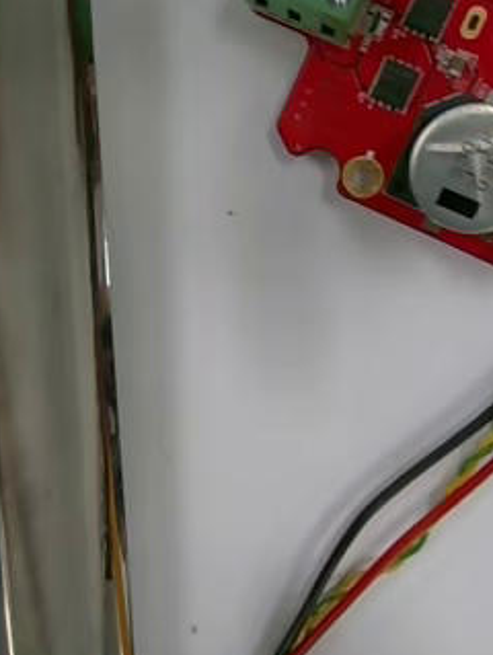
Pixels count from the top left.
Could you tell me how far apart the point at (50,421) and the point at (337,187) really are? The actual distance between the point at (50,421) and the point at (337,187) is close to 5.5 cm.
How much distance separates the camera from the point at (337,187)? The camera sees the point at (337,187) at a depth of 12.0 cm.
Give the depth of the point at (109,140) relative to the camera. Judging by eye, the point at (109,140) is 12.4 cm from the camera.
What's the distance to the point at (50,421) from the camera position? The z-distance from the camera to the point at (50,421) is 12.0 cm.
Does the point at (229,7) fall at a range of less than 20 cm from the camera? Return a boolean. true
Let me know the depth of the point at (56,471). The depth of the point at (56,471) is 12.3 cm.
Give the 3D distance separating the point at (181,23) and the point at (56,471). Straight-line distance, the point at (181,23) to the point at (56,471): 7.0 cm.
